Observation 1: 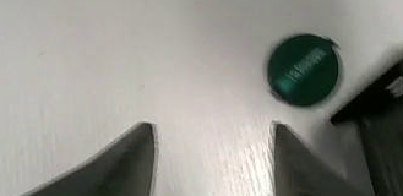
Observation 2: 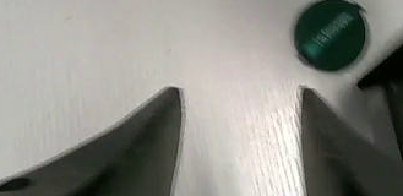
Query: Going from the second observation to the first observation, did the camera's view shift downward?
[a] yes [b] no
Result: [b]
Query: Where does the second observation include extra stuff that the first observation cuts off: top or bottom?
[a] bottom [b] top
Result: [a]
